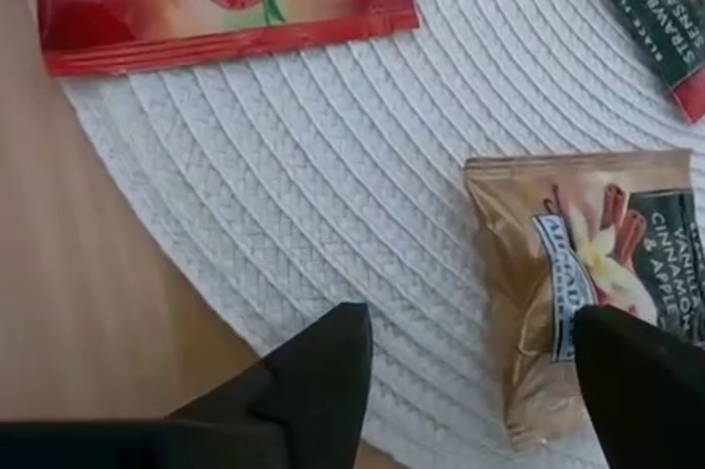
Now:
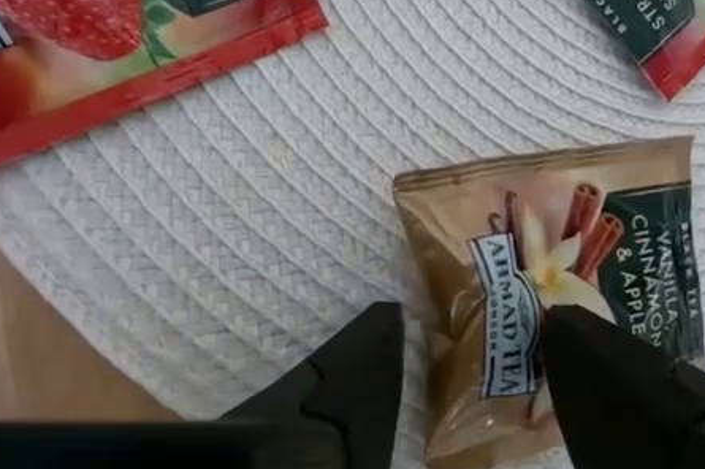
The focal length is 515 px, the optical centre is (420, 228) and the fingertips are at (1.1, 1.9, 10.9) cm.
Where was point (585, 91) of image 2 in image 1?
[630, 118]
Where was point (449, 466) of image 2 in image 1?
[525, 425]
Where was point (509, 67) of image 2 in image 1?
[568, 90]
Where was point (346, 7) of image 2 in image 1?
[435, 20]
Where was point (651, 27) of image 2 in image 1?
[683, 60]
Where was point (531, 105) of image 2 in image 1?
[584, 124]
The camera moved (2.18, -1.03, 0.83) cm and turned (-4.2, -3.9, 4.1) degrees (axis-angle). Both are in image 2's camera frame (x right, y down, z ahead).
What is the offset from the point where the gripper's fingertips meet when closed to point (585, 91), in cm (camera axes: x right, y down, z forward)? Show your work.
Same point in image 1: (630, 118)
Lens distortion: small
Corrected for the turn = (630, 118) rotated by (4.2, 3.9, -4.1) degrees = (667, 57)
Shift in x = 667 - 585 = 82 px
Pixels from centre = 667 - 420 = 247 px
Depth = (focal length · move right - pixels from centre · move ahead) / shift = (515 · 2.18 - 247 · 0.83) / 82 = (1122.7 - 205.01) / 82 = 917.69 / 82 = 11.2 cm
Right of the camera = (x - centre x) · depth / focal length = (585 - 420) · 11.2 / 515 = 3.6 cm
Down from the camera = (y - centre y) · depth / focal length = (91 - 228) · 11.2 / 515 = -3.0 cm
Offset = (right, down, depth) - fingertips = (3.6, -3.0, 11.2) - (1.1, 1.9, 10.9) = (2.5, -4.9, 0.3) cm
Would closing now pinch that exact spot? no
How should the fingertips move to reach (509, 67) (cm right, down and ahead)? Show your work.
Same point in image 1: (568, 90)
Lens distortion: small
Corrected for the turn = (568, 90) rotated by (4.2, 3.9, -4.1) degrees = (599, 33)
Shift in x = 599 - 509 = 90 px
Pixels from centre = 599 - 420 = 179 px
Depth = (focal length · move right - pixels from centre · move ahead) / shift = (515 · 2.18 - 179 · 0.83) / 90 = (1122.7 - 148.57) / 90 = 974.13 / 90 = 10.8 cm
Right of the camera = (x - centre x) · depth / focal length = (509 - 420) · 10.8 / 515 = 1.9 cm
Down from the camera = (y - centre y) · depth / focal length = (67 - 228) · 10.8 / 515 = -3.4 cm
Offset = (right, down, depth) - fingertips = (1.9, -3.4, 10.8) - (1.1, 1.9, 10.9) = (0.8, -5.3, -0.1) cm
Would closing now pinch that exact spot? no
